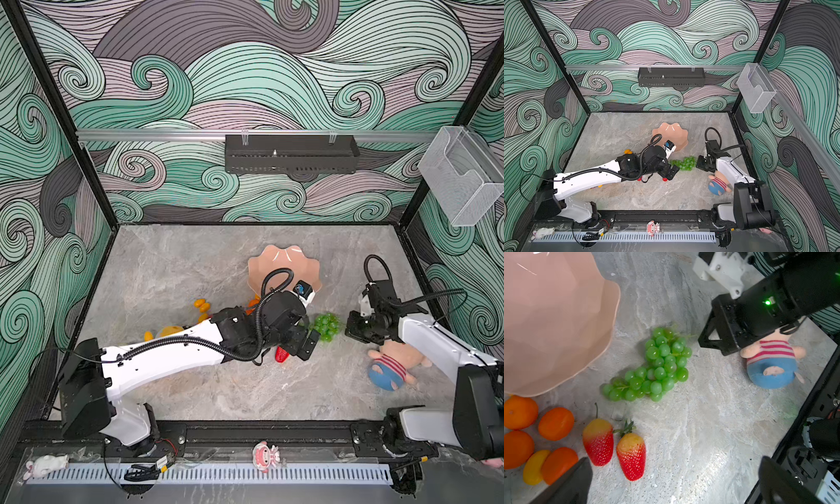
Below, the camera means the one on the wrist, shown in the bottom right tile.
With the gripper as reference, the peach-pink fruit bowl at (519, 312) sits to the left.
In the camera picture, the jaws need to travel toward the yellow kumquat at (534, 466) by going down.
To bring the jaws onto the peach-pink fruit bowl at (519, 312) vertically in the wrist view, the gripper should travel 0.03 metres up.
The lateral offset of the yellow kumquat at (534, 466) from the gripper fingertips is 0.18 metres to the left.
The yellow kumquat at (534, 466) is at a depth of 0.22 metres.
